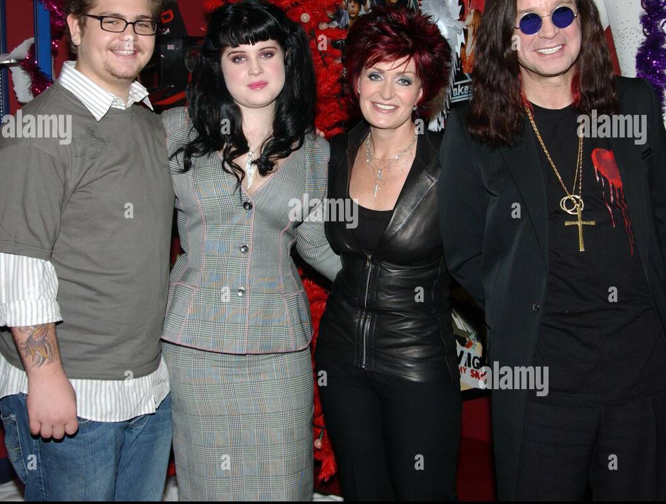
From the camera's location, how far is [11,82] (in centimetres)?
361

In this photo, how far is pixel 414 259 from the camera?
2.35 meters

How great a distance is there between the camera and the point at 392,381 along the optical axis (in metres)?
2.32

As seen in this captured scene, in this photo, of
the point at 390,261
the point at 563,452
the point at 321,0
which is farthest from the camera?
the point at 321,0

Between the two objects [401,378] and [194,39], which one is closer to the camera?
[401,378]

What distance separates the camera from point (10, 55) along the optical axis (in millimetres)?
3496

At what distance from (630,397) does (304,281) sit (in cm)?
183

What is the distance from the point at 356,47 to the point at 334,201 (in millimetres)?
511

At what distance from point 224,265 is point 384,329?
0.54 metres

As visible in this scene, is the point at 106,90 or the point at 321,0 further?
the point at 321,0

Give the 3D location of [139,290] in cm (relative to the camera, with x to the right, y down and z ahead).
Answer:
(-56, 11, 214)

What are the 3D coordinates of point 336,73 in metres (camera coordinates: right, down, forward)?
(0.02, -0.82, 3.39)

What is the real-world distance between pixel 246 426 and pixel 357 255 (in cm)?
65

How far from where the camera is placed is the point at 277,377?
2340 mm

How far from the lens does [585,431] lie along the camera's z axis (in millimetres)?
1970

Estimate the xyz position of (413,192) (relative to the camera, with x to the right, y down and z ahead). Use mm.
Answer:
(258, -191, 2370)

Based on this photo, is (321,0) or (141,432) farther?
(321,0)

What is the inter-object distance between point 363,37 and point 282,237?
702 millimetres

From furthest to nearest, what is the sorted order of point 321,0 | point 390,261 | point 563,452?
point 321,0, point 390,261, point 563,452

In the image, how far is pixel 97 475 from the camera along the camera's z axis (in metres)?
2.08

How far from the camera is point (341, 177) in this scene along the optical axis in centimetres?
252

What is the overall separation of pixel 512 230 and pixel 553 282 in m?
0.19

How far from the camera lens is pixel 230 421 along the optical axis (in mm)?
2316
